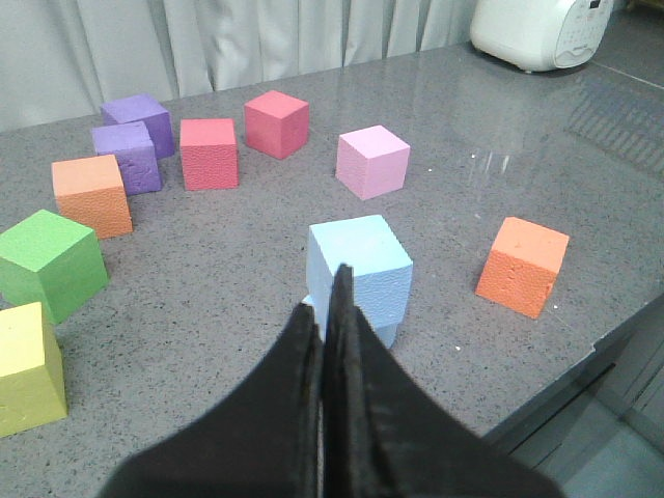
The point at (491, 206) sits 616 mm from the camera.
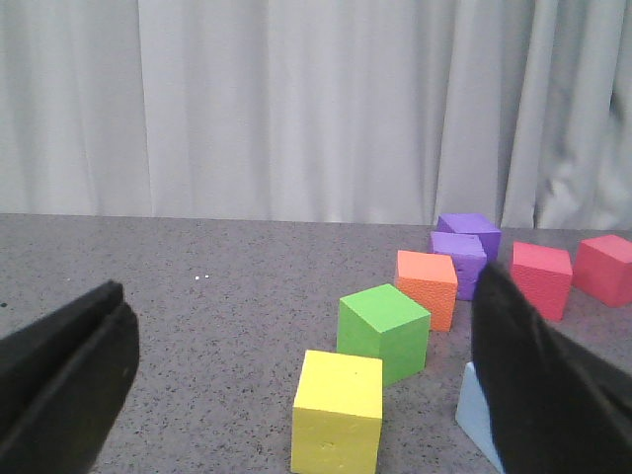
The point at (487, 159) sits 735 mm from the camera.
